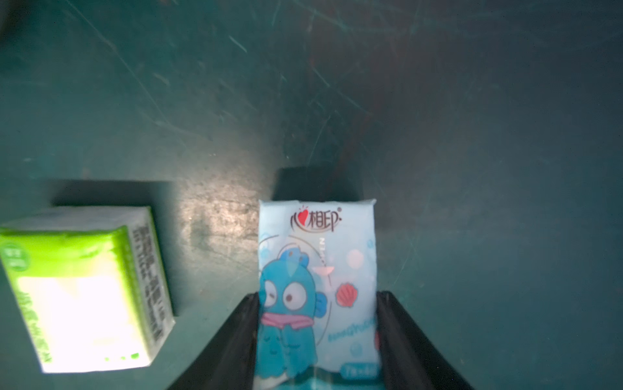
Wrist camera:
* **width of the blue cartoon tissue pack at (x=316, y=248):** 1.9 in
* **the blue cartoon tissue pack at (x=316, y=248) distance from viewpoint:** 3.7 in
